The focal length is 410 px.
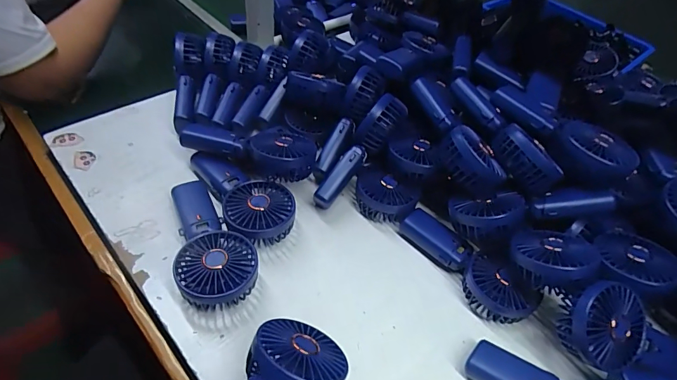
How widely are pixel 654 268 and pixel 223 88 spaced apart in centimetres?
62.0

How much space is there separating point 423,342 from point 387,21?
1.924 ft

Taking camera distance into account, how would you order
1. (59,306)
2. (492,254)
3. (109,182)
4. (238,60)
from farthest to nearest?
(59,306), (238,60), (109,182), (492,254)

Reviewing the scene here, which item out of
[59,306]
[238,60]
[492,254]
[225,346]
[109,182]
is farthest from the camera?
[59,306]

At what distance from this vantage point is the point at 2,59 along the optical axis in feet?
1.879

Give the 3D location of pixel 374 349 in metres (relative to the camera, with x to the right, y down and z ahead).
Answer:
(0.039, 0.175, 0.448)

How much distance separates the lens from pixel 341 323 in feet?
1.514

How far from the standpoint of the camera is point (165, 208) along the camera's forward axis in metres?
0.539

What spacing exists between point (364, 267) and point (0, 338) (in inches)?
35.24

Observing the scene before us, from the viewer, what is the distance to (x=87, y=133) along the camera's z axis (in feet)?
1.993

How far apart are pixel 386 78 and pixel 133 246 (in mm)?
414

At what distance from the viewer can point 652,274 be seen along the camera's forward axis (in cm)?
43.4

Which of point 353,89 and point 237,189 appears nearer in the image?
point 237,189

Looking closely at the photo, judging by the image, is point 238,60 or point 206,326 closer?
point 206,326

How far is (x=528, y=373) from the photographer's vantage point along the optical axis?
406mm

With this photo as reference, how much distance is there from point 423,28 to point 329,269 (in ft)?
1.495

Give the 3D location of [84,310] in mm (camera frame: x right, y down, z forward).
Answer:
(-623, 296, 1000)

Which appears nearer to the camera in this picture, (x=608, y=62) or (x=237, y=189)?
(x=237, y=189)

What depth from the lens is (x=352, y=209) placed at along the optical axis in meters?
0.581

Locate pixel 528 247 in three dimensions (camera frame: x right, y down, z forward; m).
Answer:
(0.211, 0.064, 0.453)

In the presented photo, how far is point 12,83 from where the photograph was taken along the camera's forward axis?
2.091ft

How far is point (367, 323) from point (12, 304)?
0.922m

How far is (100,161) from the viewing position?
57.8 centimetres
